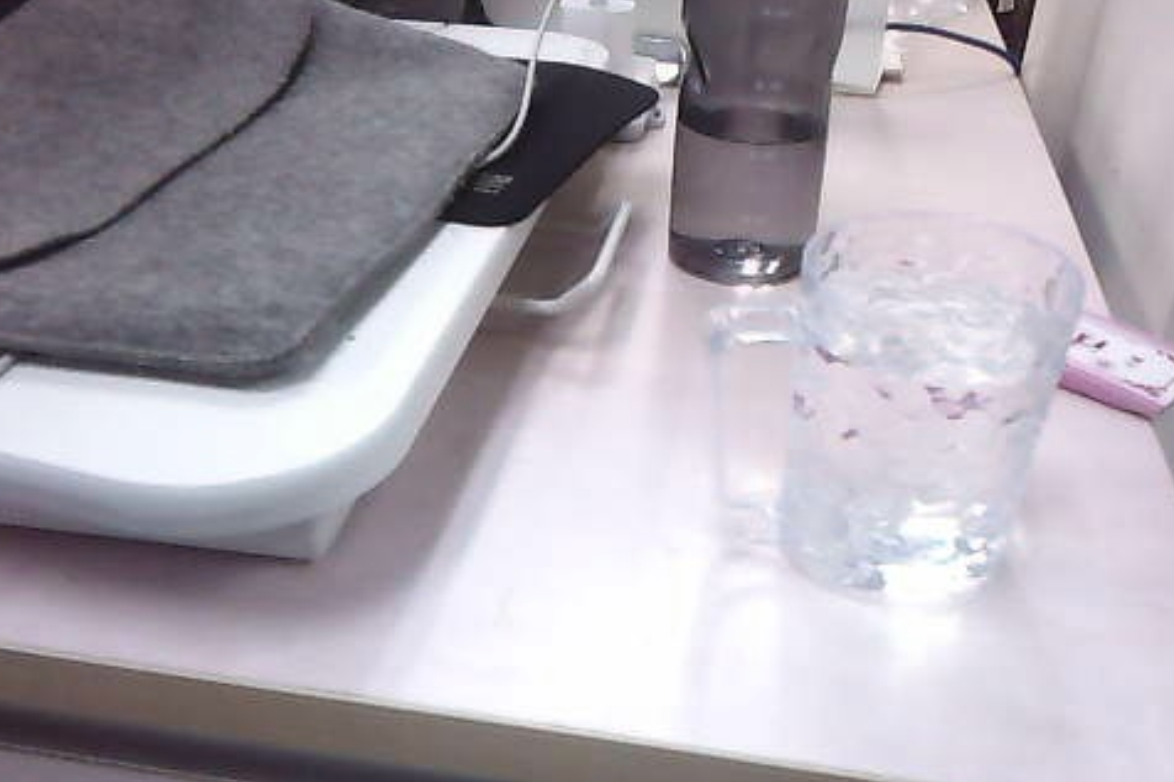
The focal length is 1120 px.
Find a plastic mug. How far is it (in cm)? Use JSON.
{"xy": [918, 403], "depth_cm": 30.4}
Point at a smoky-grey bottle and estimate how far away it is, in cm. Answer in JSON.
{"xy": [763, 70], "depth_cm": 47.7}
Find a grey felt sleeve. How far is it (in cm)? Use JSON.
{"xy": [164, 154], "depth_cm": 42.5}
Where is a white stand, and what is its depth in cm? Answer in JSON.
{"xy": [210, 452], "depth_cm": 29.7}
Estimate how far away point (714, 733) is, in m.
0.30
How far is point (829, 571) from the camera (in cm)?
35.4
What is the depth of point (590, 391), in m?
0.44
